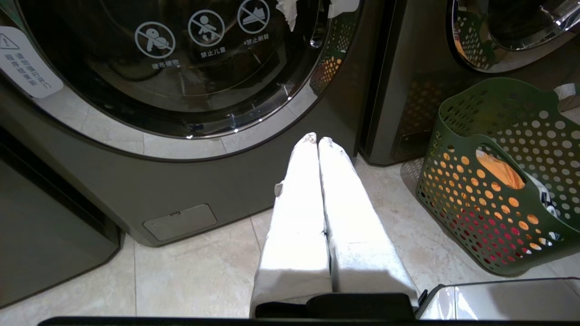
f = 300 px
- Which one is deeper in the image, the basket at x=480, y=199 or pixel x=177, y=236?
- Pixel x=177, y=236
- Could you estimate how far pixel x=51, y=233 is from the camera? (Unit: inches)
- Around 24 inches
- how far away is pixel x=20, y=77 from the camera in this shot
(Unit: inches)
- Around 15 inches
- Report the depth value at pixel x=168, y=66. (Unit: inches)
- Around 18 inches
